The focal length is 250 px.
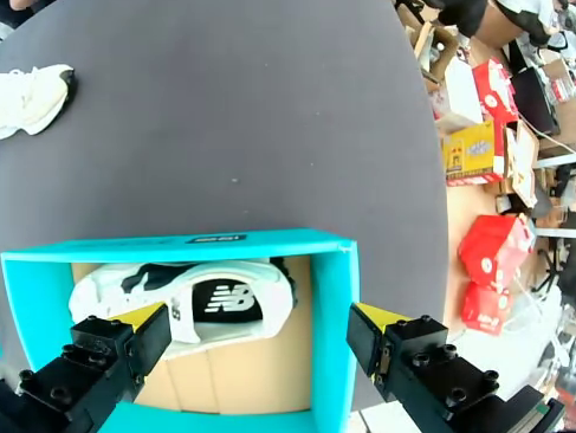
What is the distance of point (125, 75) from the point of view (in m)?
0.280

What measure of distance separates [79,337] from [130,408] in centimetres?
39.8

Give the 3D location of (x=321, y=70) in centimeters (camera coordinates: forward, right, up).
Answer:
(31.8, 5.3, 21.1)

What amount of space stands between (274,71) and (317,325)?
0.346m

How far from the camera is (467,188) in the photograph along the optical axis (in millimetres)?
1184

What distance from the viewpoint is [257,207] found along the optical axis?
0.308 m

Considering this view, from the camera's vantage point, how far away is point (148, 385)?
28.1 centimetres

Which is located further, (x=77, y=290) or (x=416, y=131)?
(x=416, y=131)

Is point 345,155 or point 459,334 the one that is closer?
point 345,155

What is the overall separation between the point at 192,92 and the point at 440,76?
1.211 m

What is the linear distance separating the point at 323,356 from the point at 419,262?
199 mm

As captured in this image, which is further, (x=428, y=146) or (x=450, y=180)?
(x=450, y=180)

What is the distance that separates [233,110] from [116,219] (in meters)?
0.219

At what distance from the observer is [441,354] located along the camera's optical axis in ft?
0.198

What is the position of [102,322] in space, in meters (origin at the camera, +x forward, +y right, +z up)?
(0.064, -0.063, -0.038)

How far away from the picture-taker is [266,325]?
19.5 cm

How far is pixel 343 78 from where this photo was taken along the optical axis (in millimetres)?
323

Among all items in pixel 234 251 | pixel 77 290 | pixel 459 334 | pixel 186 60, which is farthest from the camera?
pixel 459 334

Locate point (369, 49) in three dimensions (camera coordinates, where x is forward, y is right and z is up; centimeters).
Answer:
(33.0, 14.3, 27.1)

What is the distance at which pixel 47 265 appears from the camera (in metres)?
0.214

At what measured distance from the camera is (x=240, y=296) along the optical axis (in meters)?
0.258

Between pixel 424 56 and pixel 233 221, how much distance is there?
1237 millimetres

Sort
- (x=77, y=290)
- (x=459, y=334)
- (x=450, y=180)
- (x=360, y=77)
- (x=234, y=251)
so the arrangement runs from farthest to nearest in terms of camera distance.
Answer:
(x=459, y=334) > (x=450, y=180) > (x=360, y=77) > (x=77, y=290) > (x=234, y=251)
